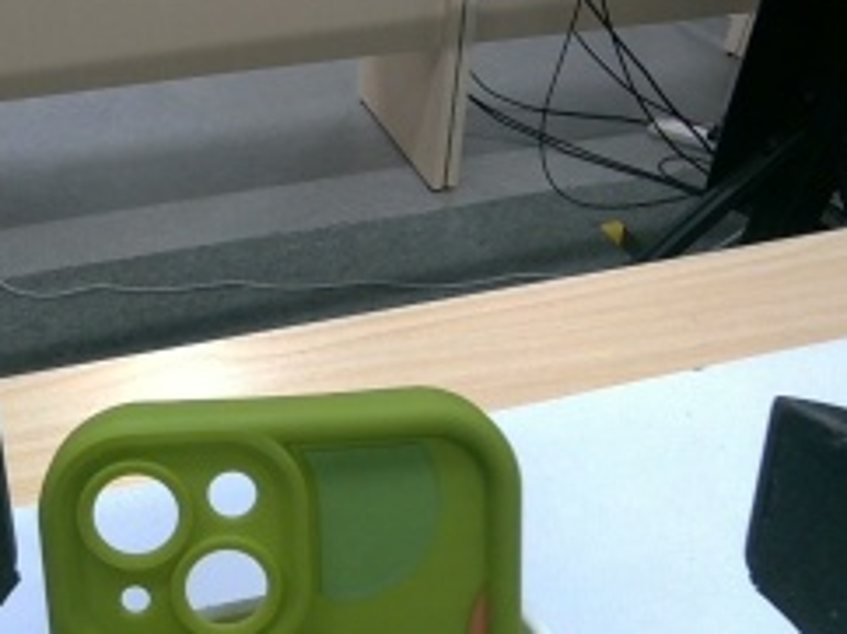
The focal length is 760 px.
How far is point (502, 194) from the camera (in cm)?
170.2
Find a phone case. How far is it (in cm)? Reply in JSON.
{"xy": [285, 583], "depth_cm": 11.9}
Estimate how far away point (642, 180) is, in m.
1.74
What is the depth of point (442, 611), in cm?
12.3
